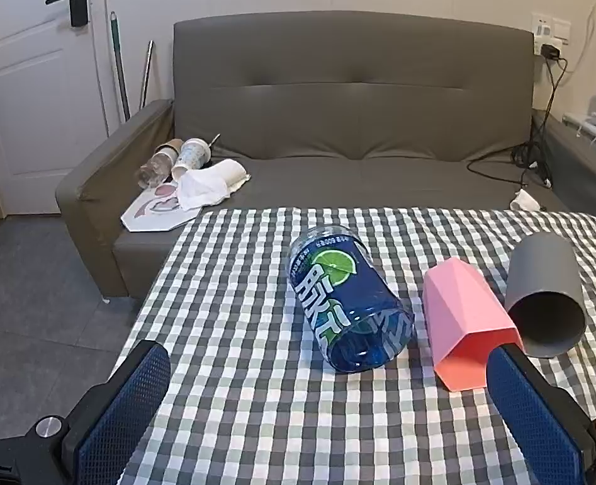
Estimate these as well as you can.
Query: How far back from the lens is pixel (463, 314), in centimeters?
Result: Depth: 23.8 centimeters.
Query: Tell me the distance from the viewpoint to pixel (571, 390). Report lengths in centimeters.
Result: Pixel (571, 390) sits about 22.5 centimeters away.
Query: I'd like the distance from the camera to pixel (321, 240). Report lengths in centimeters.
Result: Approximately 30.1 centimeters.
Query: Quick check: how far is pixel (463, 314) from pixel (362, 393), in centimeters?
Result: My estimate is 8.9 centimeters.
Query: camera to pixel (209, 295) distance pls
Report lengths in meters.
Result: Somewhere near 0.351 meters.
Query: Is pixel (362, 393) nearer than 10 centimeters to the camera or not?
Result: No
